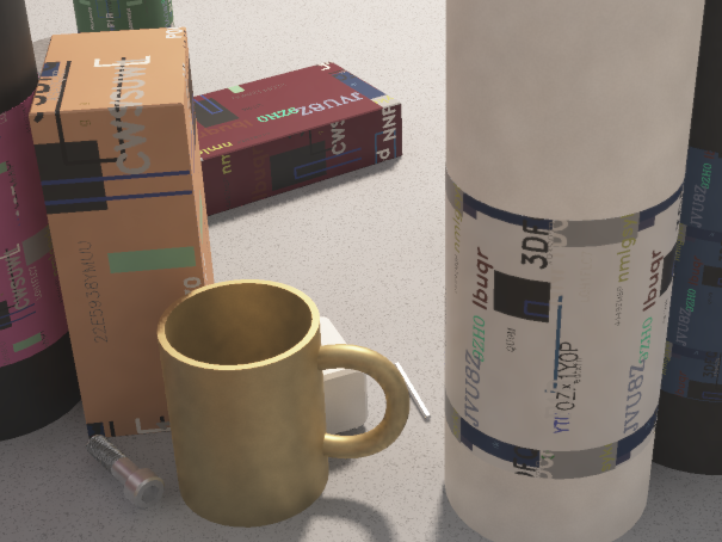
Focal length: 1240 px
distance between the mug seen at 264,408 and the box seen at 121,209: 10.3 centimeters
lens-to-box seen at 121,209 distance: 51.5 centimeters
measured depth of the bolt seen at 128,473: 53.5 centimeters
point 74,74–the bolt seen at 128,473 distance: 17.0 centimeters
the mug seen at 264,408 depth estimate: 49.1 centimeters
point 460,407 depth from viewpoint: 49.1 centimeters
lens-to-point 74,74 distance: 52.2 centimeters
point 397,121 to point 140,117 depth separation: 30.3 centimeters
